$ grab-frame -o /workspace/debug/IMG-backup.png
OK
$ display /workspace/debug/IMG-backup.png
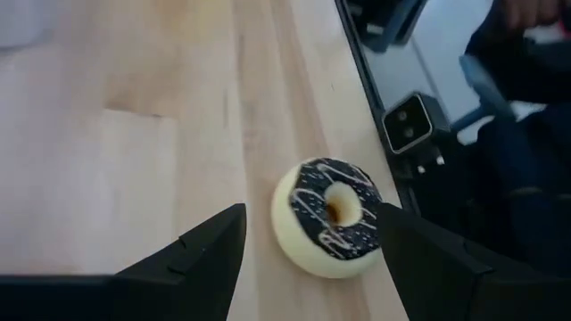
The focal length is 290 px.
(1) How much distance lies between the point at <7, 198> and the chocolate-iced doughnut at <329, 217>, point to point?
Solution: 16.6 cm
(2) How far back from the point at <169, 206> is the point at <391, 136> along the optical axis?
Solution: 10.0 cm
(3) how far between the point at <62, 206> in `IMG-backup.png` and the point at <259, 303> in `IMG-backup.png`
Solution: 11.5 cm
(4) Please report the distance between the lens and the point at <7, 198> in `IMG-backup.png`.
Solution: 13.5 cm
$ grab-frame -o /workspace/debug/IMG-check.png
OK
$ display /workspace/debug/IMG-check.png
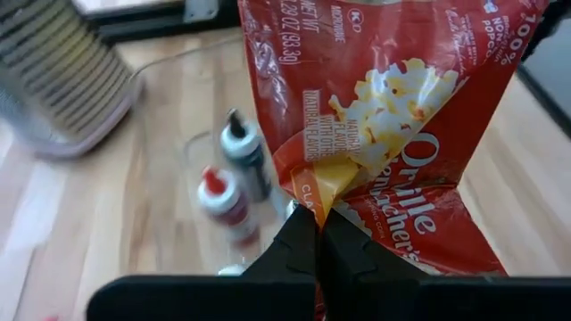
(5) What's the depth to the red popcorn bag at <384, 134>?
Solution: 9.2 cm
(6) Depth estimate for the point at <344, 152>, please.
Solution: 9.4 cm
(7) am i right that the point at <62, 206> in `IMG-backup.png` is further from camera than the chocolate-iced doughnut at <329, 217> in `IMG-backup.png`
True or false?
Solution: false
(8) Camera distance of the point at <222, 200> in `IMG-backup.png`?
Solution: 18.2 cm
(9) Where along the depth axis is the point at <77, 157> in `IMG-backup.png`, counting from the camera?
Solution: 15.6 cm
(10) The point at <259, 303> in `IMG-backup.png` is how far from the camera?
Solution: 16.3 cm
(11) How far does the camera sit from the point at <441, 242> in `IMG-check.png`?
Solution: 11.3 cm
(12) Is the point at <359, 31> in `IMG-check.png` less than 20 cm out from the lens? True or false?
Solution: true
